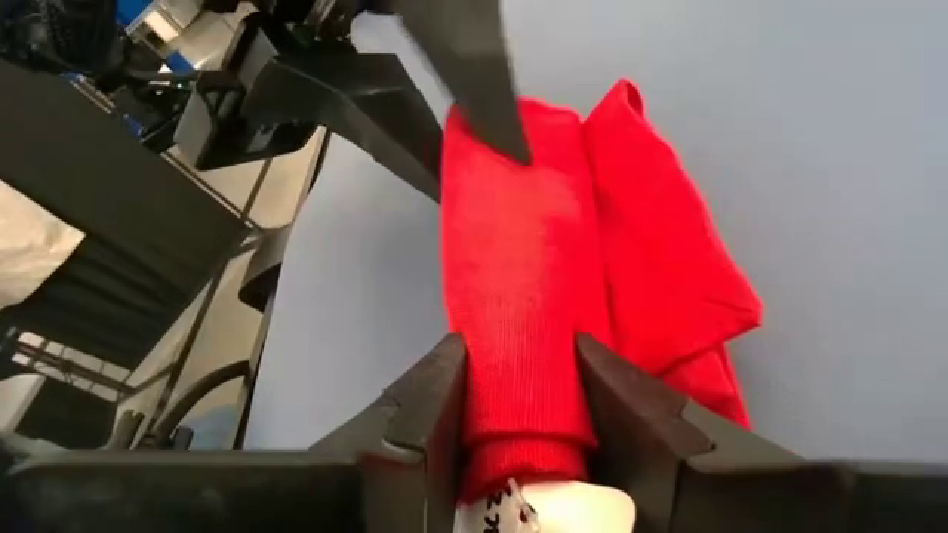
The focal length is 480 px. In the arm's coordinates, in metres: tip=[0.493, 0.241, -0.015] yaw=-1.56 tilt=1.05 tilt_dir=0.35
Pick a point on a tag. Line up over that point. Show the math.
Tag: pixel (557, 505)
Spot straight below the gripper: (521, 348)
Offset right in the image ≈ 0.011 m
Offset up in the image ≈ -0.035 m
Image right, in the arm's axes = (cos(yaw), sin(yaw)) = (cos(-1.56), sin(-1.56)) = (0.011, -1.000)
Image up, in the arm's axes = (-sin(yaw), cos(yaw)) = (1.000, 0.011)
Move = offset right × image right + offset up × image up = 0.011 × (0.011, -1.000) + (-0.035) × (1.000, 0.011) = (-0.035, -0.011) m
New position = tip + move = (0.493, 0.241) + (-0.035, -0.011) = (0.458, 0.230) m
Distance to move = √((-0.035)² + (-0.011)²) = 0.037 m
Already lined up (within 0.02 m)? 0.037 ≥ 0.02, so no
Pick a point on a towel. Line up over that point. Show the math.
Towel: pixel (584, 246)
Spot straight below the gripper: (521, 348)
Offset right in the image ≈ 0.018 m
Offset up in the image ≈ 0.020 m
Image right, in the arm's axes = (cos(yaw), sin(yaw)) = (cos(-1.56), sin(-1.56)) = (0.011, -1.000)
Image up, in the arm's axes = (-sin(yaw), cos(yaw)) = (1.000, 0.011)
Move = offset right × image right + offset up × image up = 0.018 × (0.011, -1.000) + 0.020 × (1.000, 0.011) = (0.020, -0.018) m
New position = tip + move = (0.493, 0.241) + (0.020, -0.018) = (0.513, 0.223) m
Distance to move = √(0.020² + (-0.018)²) = 0.027 m
Already lined up (within 0.02 m)? 0.027 ≥ 0.02, so no
